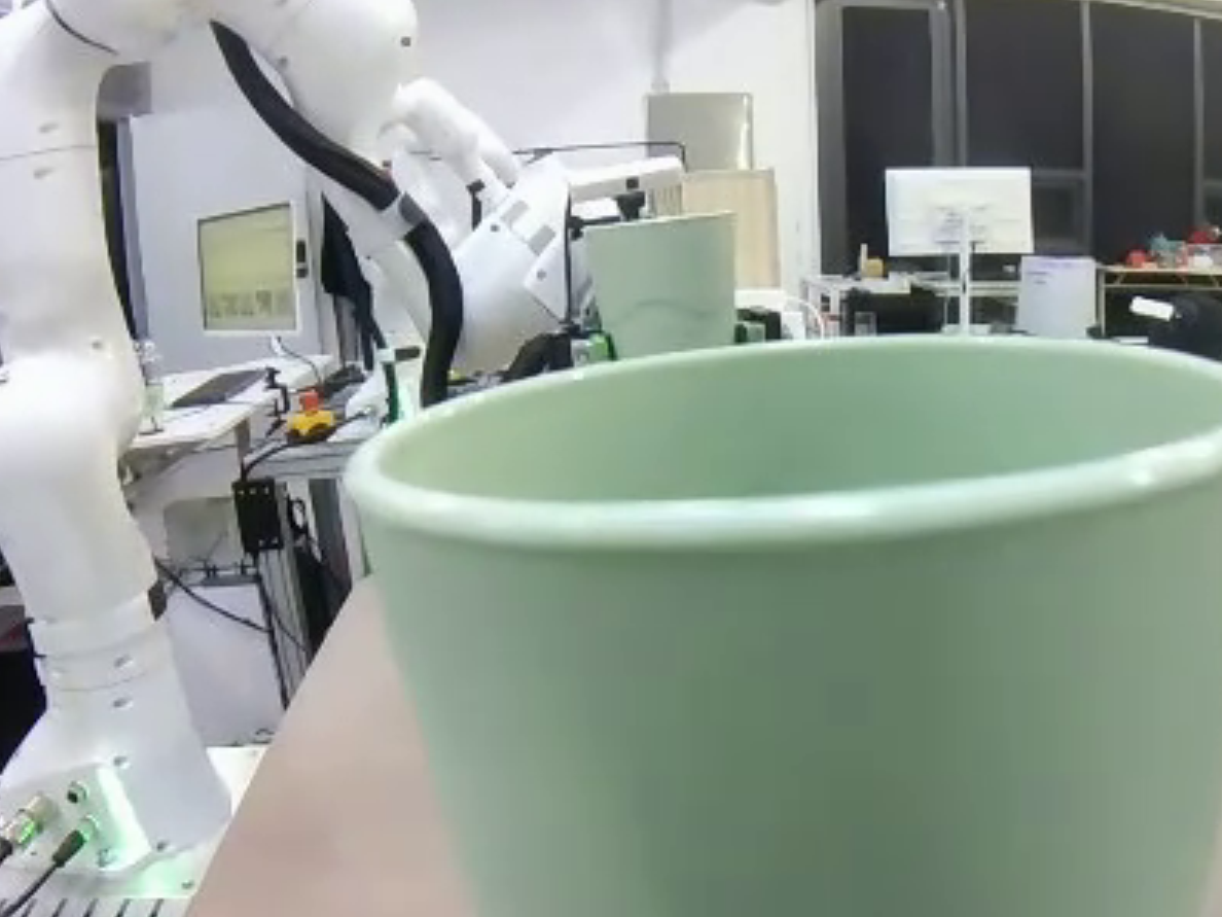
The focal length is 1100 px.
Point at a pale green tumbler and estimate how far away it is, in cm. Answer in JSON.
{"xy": [825, 656], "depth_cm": 6.0}
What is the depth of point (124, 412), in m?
0.70
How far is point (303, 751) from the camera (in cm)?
66.1
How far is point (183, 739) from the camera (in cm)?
78.4
